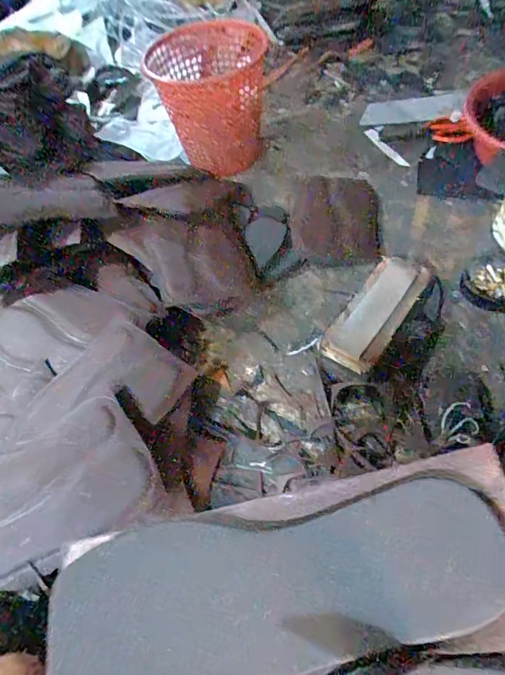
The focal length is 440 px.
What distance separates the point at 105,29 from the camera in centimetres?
142.1

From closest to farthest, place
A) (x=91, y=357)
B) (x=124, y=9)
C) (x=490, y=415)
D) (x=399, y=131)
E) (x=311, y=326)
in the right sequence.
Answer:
(x=490, y=415)
(x=91, y=357)
(x=311, y=326)
(x=399, y=131)
(x=124, y=9)

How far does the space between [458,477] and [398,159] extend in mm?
910

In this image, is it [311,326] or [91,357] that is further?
[311,326]

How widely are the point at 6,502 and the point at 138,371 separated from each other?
0.770 ft

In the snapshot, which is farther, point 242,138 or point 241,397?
point 242,138

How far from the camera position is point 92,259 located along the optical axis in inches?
31.29

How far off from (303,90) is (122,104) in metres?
0.54

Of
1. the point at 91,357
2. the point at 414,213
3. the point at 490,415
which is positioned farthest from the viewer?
the point at 414,213

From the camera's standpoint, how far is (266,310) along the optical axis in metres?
0.76

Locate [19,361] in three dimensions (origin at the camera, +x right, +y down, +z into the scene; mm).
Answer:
(-386, 40, 719)

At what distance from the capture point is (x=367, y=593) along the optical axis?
0.691ft

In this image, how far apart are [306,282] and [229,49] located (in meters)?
0.60

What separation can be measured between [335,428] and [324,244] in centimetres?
35.3

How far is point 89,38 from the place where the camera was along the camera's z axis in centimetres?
141.2

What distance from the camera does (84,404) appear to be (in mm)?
579

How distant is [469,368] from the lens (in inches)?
25.24

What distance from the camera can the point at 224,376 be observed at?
0.70 meters

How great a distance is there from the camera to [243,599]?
0.746 ft

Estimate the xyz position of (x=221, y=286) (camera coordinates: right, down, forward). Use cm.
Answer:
(-5.6, -9.2, 77.9)

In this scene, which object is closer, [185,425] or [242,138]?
[185,425]

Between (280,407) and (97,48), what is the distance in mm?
1386

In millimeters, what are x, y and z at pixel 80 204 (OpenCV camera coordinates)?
(-329, -255, 833)
